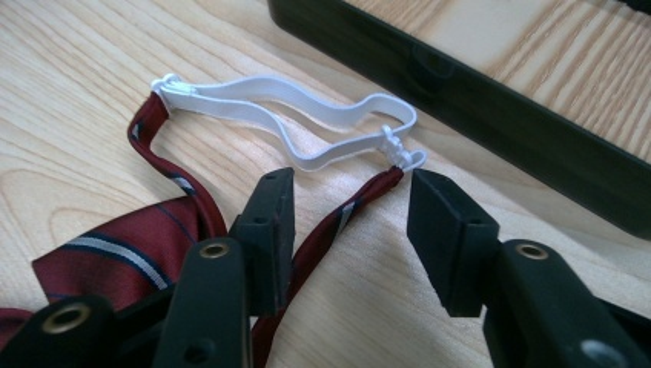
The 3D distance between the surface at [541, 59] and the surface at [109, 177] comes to 17.9 cm.
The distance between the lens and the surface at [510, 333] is 6.1 cm.
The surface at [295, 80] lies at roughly 14.6 cm from the camera.
